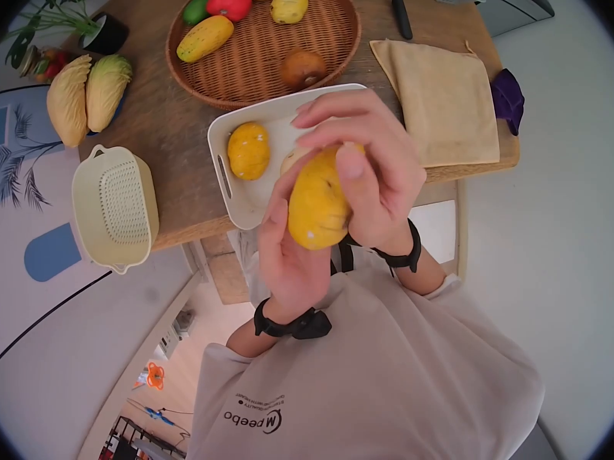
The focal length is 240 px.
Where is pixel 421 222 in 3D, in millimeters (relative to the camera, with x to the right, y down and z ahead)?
(707, -49, 1345)

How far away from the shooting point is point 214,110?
365 millimetres

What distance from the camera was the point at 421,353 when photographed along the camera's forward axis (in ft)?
0.720

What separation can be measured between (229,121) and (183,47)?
0.194m

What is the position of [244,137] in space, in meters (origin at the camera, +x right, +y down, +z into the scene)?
(-0.093, -0.140, 0.327)

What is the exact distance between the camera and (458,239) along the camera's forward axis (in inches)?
51.09

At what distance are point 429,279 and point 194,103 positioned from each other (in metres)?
0.506

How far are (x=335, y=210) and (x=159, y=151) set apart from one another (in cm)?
39.4

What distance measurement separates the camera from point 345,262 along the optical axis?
39.4 centimetres

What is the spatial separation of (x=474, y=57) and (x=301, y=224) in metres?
0.563

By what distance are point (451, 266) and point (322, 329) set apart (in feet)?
4.721

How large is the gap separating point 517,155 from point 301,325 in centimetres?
66.8

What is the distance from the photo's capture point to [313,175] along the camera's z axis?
0.159 metres

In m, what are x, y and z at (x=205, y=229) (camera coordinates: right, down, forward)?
(-0.196, -0.001, 0.427)

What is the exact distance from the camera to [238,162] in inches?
13.52

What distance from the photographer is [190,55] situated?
28.3cm

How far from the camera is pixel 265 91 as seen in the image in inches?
13.99

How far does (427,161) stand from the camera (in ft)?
1.284
